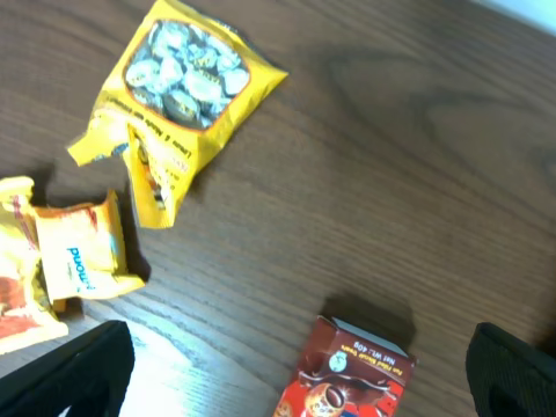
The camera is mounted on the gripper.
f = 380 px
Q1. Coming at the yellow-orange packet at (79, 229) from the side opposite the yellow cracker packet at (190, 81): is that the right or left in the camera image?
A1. left

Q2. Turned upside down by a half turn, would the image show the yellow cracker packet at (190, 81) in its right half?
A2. yes

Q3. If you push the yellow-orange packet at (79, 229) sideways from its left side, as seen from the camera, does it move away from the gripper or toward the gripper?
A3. toward the gripper

